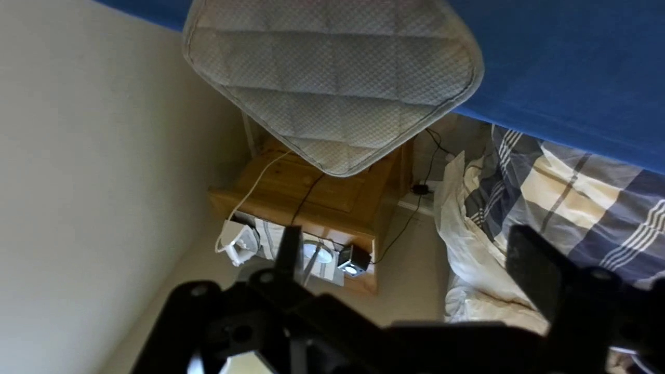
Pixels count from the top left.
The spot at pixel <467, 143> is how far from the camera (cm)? 163.5 centimeters
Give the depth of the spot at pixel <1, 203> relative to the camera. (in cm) 92.1 centimeters
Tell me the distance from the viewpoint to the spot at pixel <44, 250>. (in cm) 107.0 centimeters
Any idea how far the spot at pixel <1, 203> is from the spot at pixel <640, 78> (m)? 1.236 meters
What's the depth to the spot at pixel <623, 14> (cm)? 33.1 centimeters
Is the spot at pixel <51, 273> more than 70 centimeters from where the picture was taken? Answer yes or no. yes
